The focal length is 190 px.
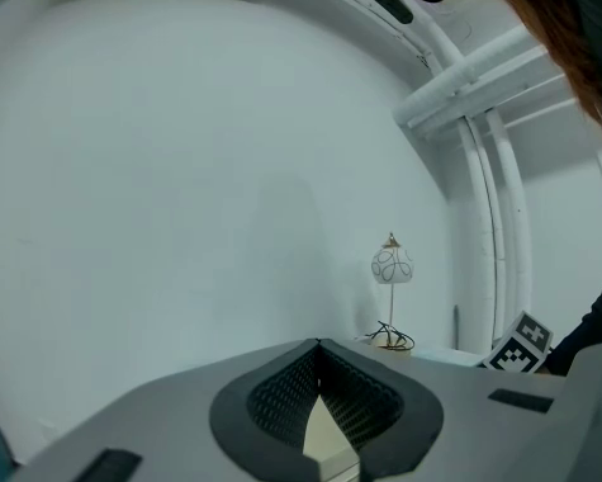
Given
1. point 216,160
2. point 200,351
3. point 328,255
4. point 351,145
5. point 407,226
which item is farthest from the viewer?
point 407,226

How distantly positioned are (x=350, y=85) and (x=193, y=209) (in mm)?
1043

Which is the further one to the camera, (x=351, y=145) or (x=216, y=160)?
(x=351, y=145)

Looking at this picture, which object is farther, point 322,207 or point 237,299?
point 322,207

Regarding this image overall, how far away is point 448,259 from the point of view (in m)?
1.05

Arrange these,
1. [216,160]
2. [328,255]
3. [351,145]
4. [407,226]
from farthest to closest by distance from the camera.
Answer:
[407,226] > [351,145] > [328,255] > [216,160]

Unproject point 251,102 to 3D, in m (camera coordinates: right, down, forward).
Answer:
(-0.199, -0.542, 0.652)

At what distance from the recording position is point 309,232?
2.238ft

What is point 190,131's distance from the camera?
0.55 meters

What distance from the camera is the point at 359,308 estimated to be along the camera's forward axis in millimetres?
728

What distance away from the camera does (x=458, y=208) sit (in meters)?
1.10

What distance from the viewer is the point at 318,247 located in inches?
27.12

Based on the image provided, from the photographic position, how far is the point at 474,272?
94.8 centimetres

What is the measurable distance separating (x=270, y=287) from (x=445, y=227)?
3.881ft

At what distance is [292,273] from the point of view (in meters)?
0.64

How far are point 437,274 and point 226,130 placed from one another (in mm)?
1289

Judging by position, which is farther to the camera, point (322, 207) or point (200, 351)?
point (322, 207)

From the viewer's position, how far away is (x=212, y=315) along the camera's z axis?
0.52m

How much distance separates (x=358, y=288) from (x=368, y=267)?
0.10 metres

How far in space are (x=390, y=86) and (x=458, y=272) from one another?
4.569 ft

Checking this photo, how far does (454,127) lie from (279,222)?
4.654 feet

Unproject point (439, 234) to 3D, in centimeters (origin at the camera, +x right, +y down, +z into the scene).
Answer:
(86.5, -5.0, 103.2)

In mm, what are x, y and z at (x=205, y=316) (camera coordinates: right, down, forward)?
(-281, 218, 511)
